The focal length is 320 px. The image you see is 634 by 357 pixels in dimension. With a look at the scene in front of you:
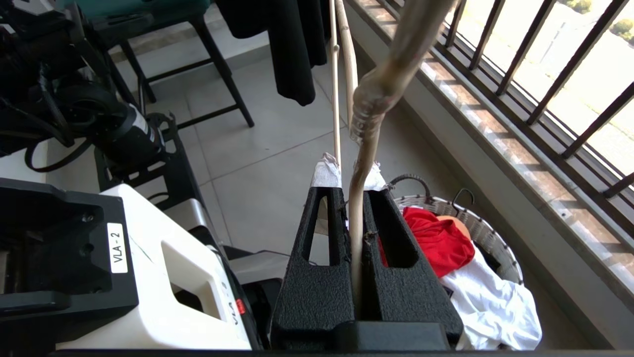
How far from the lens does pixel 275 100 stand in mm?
1473

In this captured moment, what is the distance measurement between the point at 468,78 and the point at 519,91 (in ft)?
0.513

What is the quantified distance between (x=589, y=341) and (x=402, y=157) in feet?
2.511

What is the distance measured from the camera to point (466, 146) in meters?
1.019

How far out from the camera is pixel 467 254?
67.4 cm

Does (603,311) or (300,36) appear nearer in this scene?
(300,36)

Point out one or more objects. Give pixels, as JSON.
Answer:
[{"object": "stool", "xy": [197, 49]}, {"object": "hanger", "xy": [364, 134]}]

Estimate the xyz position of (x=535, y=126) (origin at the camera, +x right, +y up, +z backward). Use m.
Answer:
(0.588, 0.142, -0.858)

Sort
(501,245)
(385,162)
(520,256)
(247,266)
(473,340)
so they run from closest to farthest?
(473,340) → (501,245) → (247,266) → (520,256) → (385,162)

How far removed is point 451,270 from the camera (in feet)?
2.151

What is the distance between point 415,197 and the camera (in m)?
0.797

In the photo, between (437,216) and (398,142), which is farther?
(398,142)

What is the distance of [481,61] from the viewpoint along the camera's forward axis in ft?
3.247

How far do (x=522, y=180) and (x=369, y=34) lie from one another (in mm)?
862

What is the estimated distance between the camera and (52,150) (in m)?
1.391

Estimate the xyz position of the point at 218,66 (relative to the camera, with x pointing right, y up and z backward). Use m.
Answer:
(-0.350, 0.400, -1.139)

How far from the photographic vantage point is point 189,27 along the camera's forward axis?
1354 mm

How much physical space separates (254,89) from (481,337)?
4.341 ft
